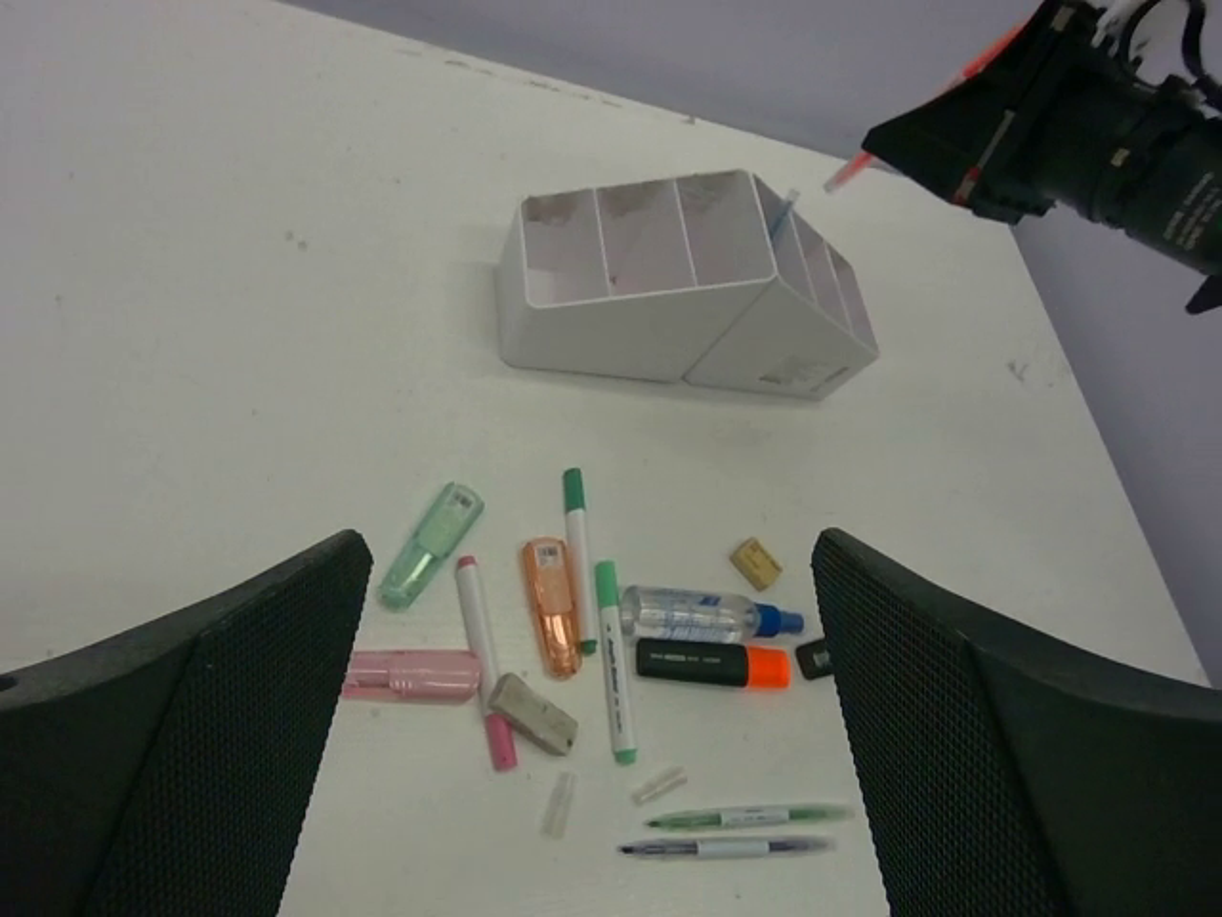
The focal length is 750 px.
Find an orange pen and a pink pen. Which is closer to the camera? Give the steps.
Orange pen: at (545, 558), depth ≈ 45.9 cm
Pink pen: at (443, 677), depth ≈ 40.6 cm
Comparison: 40.6 < 45.9
Closer to the camera: pink pen
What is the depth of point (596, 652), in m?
0.461
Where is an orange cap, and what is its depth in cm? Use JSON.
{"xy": [766, 663], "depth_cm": 48.6}
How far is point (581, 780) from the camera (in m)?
0.424
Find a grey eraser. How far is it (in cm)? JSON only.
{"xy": [531, 715], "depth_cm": 41.0}
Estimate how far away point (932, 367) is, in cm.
72.4
